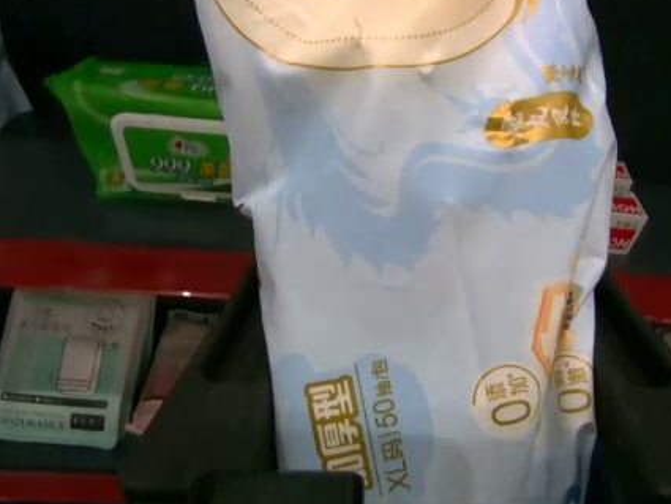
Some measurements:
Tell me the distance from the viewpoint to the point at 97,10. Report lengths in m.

0.510m

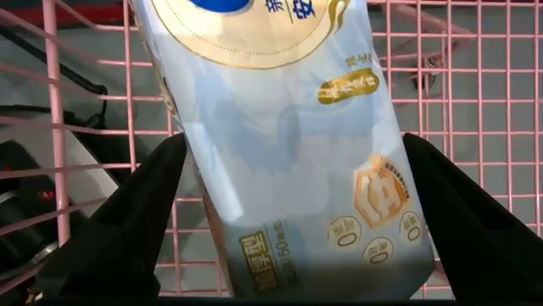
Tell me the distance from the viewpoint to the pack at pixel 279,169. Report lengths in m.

0.091m

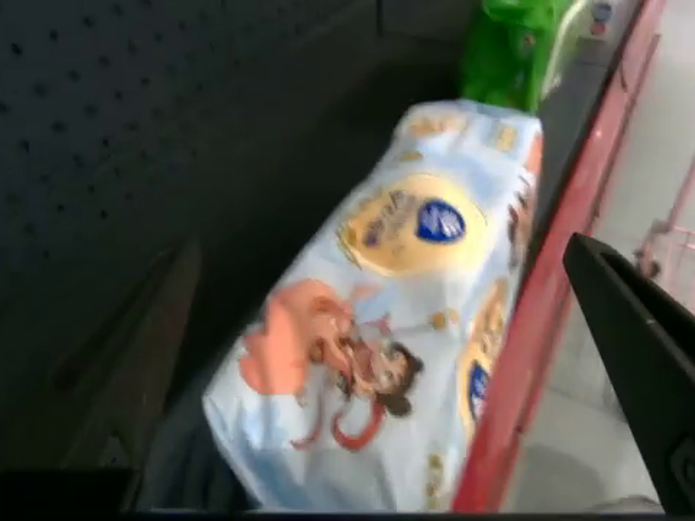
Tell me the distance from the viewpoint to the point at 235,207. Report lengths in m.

0.408m

